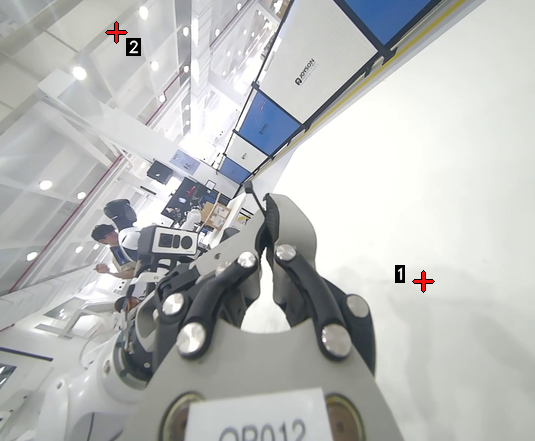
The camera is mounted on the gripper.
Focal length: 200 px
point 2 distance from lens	4.0 m
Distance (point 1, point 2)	6.6 m
